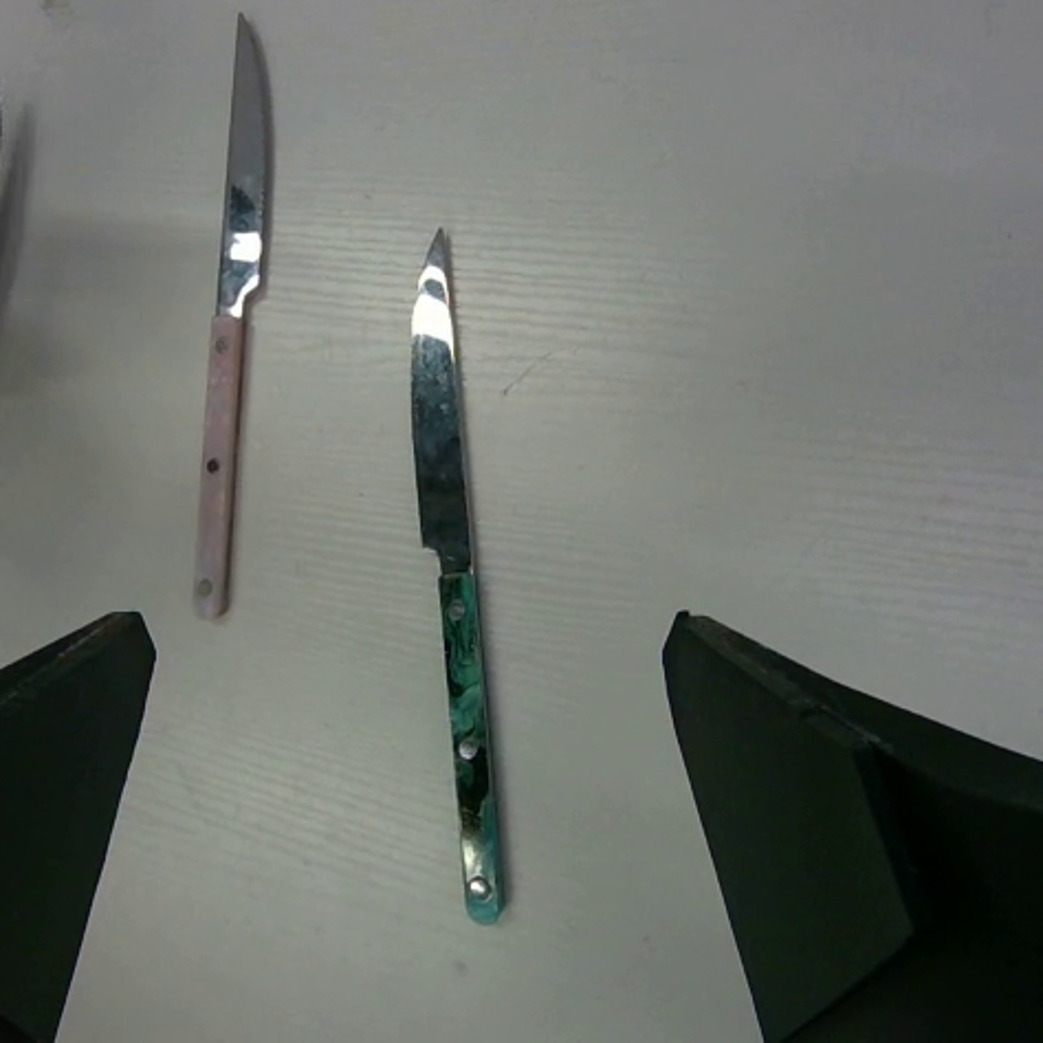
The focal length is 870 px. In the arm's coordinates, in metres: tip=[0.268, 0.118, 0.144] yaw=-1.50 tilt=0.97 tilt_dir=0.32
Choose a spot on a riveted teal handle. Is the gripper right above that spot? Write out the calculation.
Riveted teal handle: at (456, 586)
Going straight down, the gripper lands at: (560, 602)
Error right in the picture ~ -0.034 m
Error up in the picture ~ 0.005 m
Picture right, in the arm's axes = (cos(yaw), sin(yaw)) = (cos(-1.50), sin(-1.50)) = (0.071, -0.997)
Picture up, in the arm's axes = (-sin(yaw), cos(yaw)) = (0.997, 0.071)
Move = error right * picture right + error up * picture up = -0.034 * (0.071, -0.997) + 0.005 * (0.997, 0.071) = (0.003, 0.034) m
Goal = tip + move = (0.268, 0.118) + (0.003, 0.034) = (0.271, 0.152) m
Length of the move = sqrt(0.003**2 + 0.034**2) = 0.034 m
Lined up (within 0.02 m)? 0.034 >= 0.02, so no
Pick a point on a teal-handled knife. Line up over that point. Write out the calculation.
Teal-handled knife: at (445, 524)
Going straight down, the gripper lands at: (560, 602)
Error right in the picture ~ -0.038 m
Error up in the picture ~ 0.027 m
Picture right, in the arm's axes = (cos(yaw), sin(yaw)) = (cos(-1.50), sin(-1.50)) = (0.071, -0.997)
Picture up, in the arm's axes = (-sin(yaw), cos(yaw)) = (0.997, 0.071)
Move = error right * picture right + error up * picture up = -0.038 * (0.071, -0.997) + 0.027 * (0.997, 0.071) = (0.024, 0.040) m
Goal = tip + move = (0.268, 0.118) + (0.024, 0.040) = (0.292, 0.158) m
Length of the move = sqrt(0.024**2 + 0.040**2) = 0.047 m
Lined up before moving (within 0.02 m)? 0.047 >= 0.02, so no
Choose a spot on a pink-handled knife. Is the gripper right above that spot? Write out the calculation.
Pink-handled knife: at (245, 205)
Going straight down, the gripper lands at: (560, 602)
Error right in the picture ~ -0.117 m
Error up in the picture ~ 0.151 m
Picture right, in the arm's axes = (cos(yaw), sin(yaw)) = (cos(-1.50), sin(-1.50)) = (0.071, -0.997)
Picture up, in the arm's axes = (-sin(yaw), cos(yaw)) = (0.997, 0.071)
Move = error right * picture right + error up * picture up = -0.117 * (0.071, -0.997) + 0.151 * (0.997, 0.071) = (0.142, 0.127) m
Goal = tip + move = (0.268, 0.118) + (0.142, 0.127) = (0.410, 0.245) m
Length of the move = sqrt(0.142**2 + 0.127**2) = 0.191 m
Lined up (within 0.02 m)? 0.191 >= 0.02, so no
